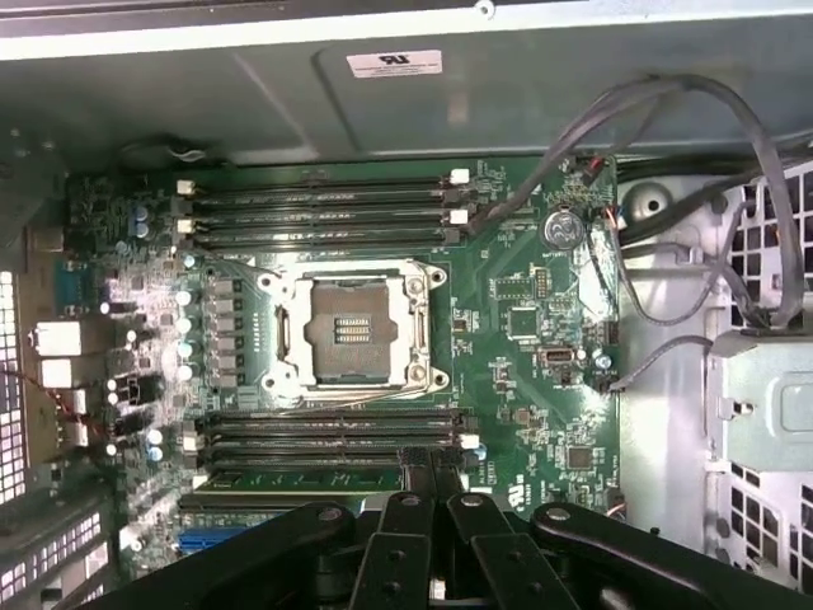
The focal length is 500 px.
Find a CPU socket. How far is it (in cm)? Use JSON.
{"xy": [351, 342], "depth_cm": 27.6}
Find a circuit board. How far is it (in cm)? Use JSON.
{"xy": [521, 367], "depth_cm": 27.4}
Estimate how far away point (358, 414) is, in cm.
27.5
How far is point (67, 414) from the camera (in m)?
0.273
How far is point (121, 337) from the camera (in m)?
0.286
